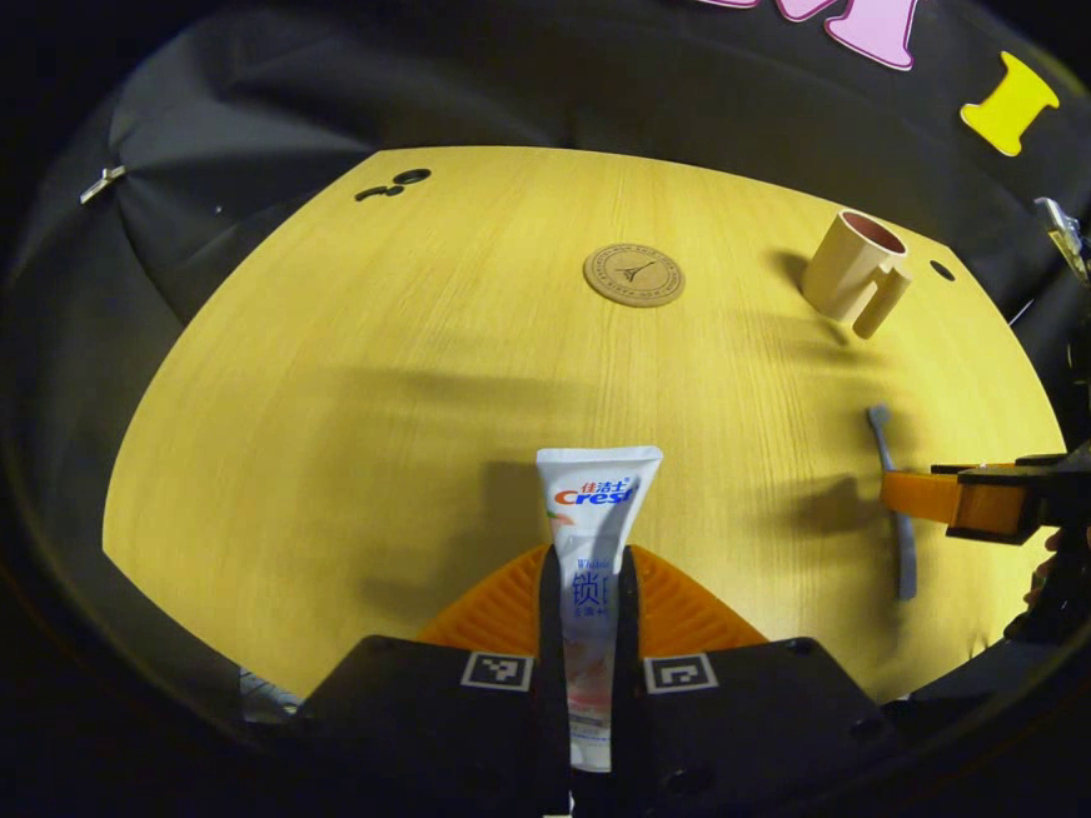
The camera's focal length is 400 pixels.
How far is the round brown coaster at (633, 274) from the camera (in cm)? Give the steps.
True span: about 8.8 cm
Edges: (583, 266), (683, 284)
Span in the image = sqrt((683 - 583)^2 + (284 - 266)^2) = 102 px
Distance = focal length * true span / span in the image = 400 * 8.8 / 102 = 34.5 cm
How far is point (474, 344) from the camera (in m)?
0.26
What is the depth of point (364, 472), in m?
0.19
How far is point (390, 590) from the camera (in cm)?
15.6
